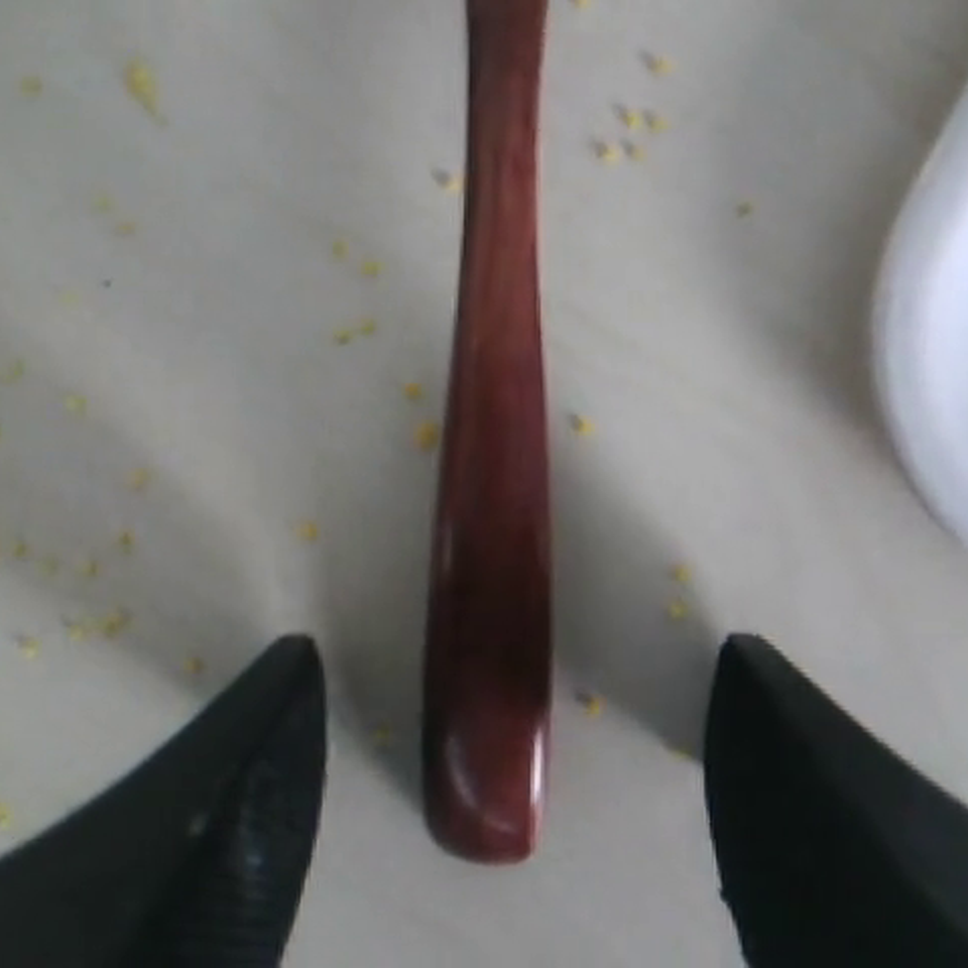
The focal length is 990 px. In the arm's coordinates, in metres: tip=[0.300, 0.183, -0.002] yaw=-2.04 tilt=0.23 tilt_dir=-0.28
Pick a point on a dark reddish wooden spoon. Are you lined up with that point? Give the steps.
Dark reddish wooden spoon: pixel (487, 670)
Going straight down, the gripper lands at: (522, 695)
Gap right in the image ≈ -0.004 m
Gap up in the image ≈ 0.004 m
Image right, in the arm's axes = (cos(yaw), sin(yaw)) = (cos(-2.04), sin(-2.04)) = (-0.452, -0.892)
Image up, in the arm's axes = (-sin(yaw), cos(yaw)) = (0.892, -0.452)
Move = gap right × image right + gap up × image up = -0.004 × (-0.452, -0.892) + 0.004 × (0.892, -0.452) = (0.005, 0.002) m
Target = tip + move = (0.300, 0.183) + (0.005, 0.002) = (0.305, 0.185) m
Length of the move = √(0.005² + 0.002²) = 0.005 m
Lined up (within 0.02 m)? 0.005 < 0.02, so yes
